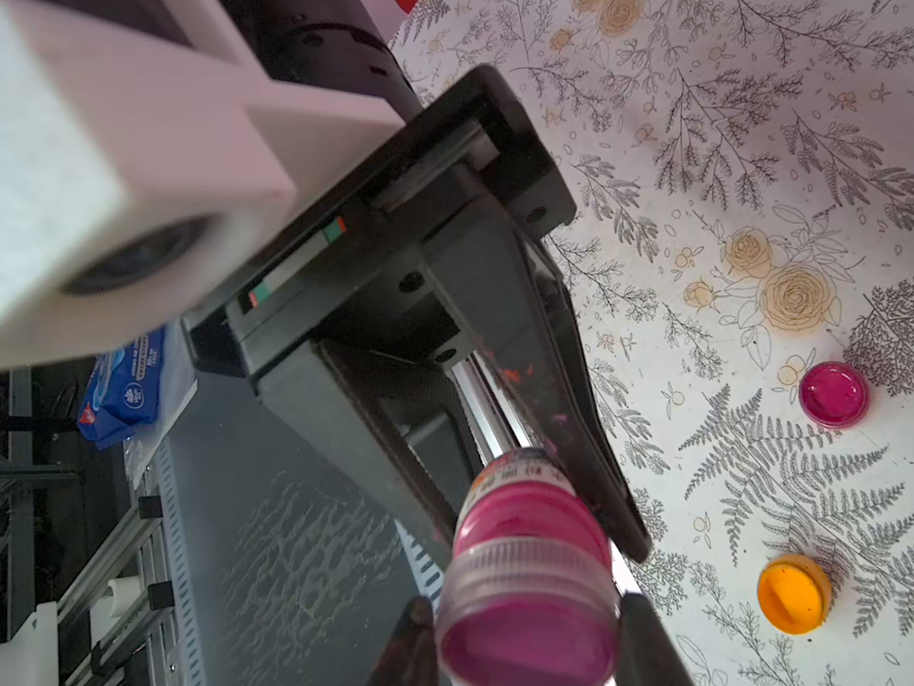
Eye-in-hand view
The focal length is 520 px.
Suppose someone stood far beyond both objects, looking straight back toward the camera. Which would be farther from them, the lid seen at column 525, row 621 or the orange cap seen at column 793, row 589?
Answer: the lid
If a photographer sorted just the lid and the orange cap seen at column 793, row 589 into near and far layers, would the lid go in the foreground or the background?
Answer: the foreground
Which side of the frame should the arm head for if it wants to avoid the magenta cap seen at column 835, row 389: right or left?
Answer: left
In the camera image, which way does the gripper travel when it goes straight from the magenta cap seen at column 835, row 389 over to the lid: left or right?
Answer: left
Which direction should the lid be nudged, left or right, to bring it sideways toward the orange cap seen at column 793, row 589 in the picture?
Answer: right
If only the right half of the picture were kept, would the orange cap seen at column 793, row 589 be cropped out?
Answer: no
